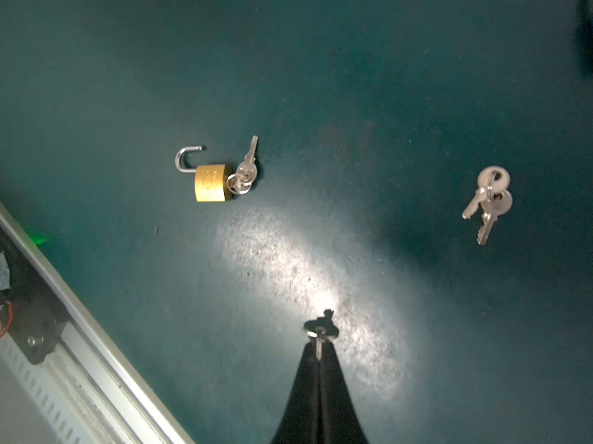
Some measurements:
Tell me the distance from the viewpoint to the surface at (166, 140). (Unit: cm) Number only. 21.0
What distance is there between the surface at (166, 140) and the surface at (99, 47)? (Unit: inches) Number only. 4.1
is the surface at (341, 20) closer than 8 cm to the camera No.
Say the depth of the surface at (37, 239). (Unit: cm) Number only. 28.3
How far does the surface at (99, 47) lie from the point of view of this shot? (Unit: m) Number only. 0.227
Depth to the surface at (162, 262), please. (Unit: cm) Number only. 22.3
